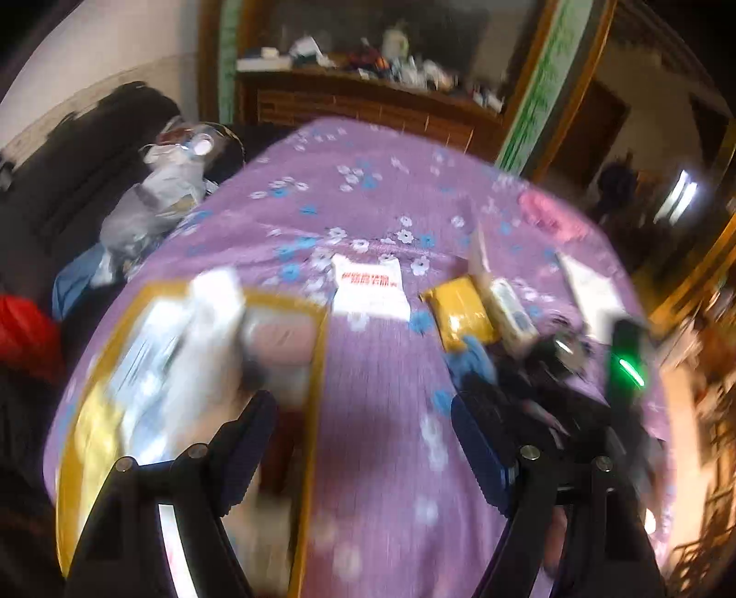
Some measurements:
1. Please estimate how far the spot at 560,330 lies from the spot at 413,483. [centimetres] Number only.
20.8
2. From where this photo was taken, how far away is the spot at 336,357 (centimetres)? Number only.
24.1
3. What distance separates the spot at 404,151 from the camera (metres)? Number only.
0.519
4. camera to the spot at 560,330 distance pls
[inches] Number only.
9.5
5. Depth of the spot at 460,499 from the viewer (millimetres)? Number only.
185
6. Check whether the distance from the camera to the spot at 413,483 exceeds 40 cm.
no
